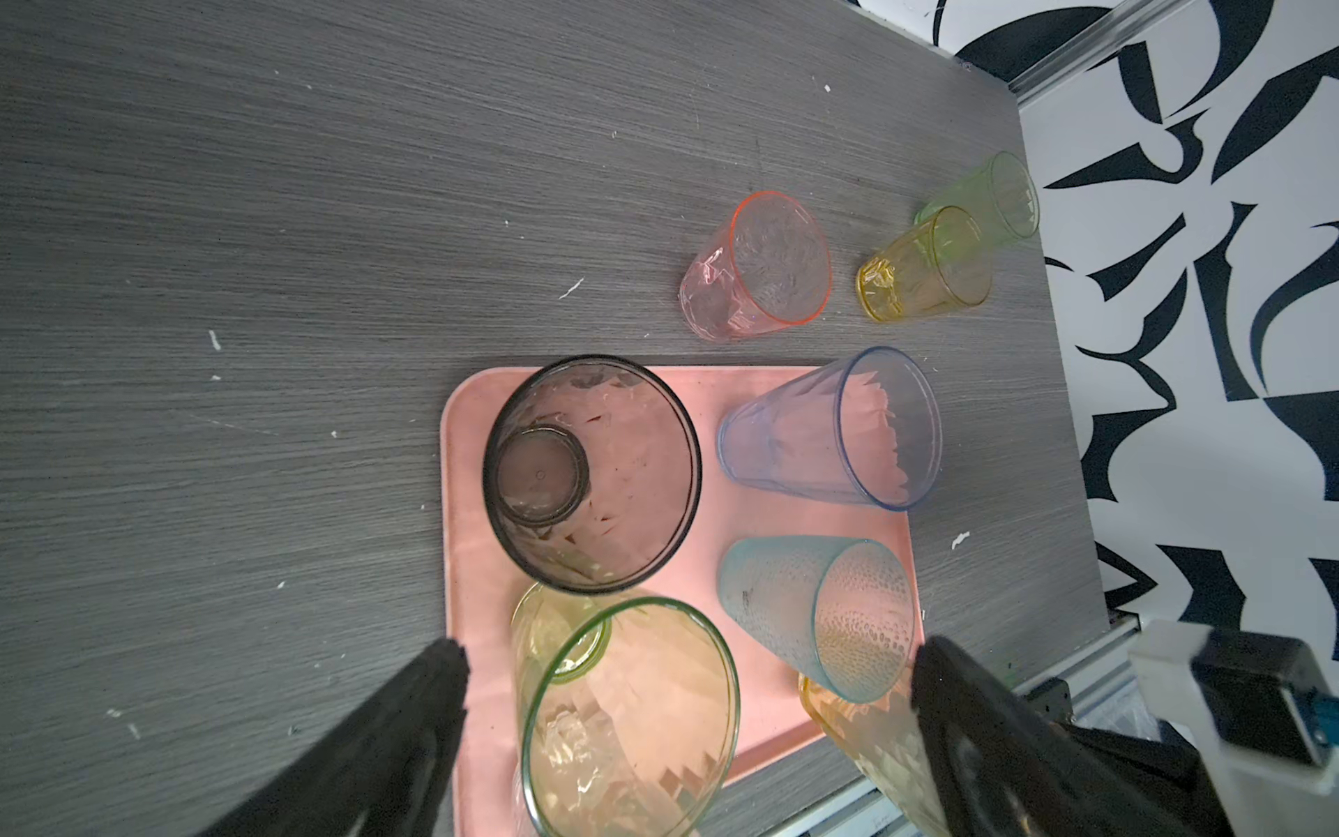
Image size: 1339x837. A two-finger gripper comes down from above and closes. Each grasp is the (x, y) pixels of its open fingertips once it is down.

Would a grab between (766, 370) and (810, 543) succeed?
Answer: No

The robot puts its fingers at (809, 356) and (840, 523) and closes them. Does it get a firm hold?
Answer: Yes

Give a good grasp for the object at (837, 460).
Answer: [[828, 356], [850, 514]]

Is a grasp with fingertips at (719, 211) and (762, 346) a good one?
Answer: Yes

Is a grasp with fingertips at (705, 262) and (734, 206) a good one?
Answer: No

